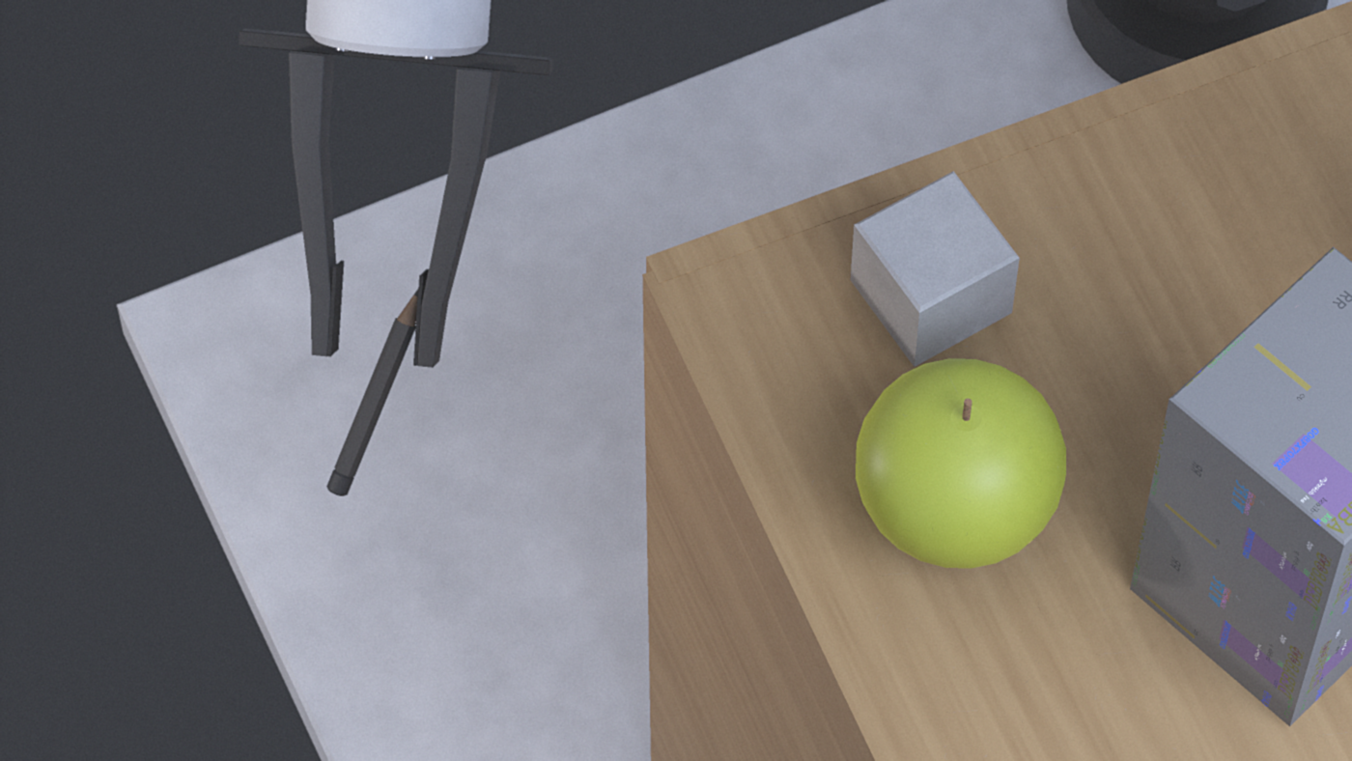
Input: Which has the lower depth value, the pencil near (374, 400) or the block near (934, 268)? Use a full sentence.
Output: Measured from the camera, the closer of the pencil near (374, 400) and the block near (934, 268) is the block.
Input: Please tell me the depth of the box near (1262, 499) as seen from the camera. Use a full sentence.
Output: The box near (1262, 499) has a depth from the camera of 4.1 feet.
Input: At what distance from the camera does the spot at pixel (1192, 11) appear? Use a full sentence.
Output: The picture puts the spot at pixel (1192, 11) at a depth of 6.2 feet.
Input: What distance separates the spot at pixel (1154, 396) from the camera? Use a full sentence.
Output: The spot at pixel (1154, 396) lies at roughly 4.6 feet from the camera.
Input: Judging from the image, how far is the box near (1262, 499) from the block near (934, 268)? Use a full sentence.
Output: Taking depth into account, the box near (1262, 499) and the block near (934, 268) are 0.6 feet apart.
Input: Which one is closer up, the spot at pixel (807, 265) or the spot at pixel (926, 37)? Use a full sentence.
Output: Between the spot at pixel (926, 37) and the spot at pixel (807, 265), the nearer to the camera turns out to be the spot at pixel (807, 265).
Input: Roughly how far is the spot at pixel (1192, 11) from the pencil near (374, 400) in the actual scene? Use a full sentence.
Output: A string stretched from the spot at pixel (1192, 11) to the pencil near (374, 400) would measure 1.4 feet.
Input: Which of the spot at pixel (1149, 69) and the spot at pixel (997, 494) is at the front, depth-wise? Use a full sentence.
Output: The spot at pixel (1149, 69) and the spot at pixel (997, 494) differ in depth, and the closer of them is the spot at pixel (997, 494).
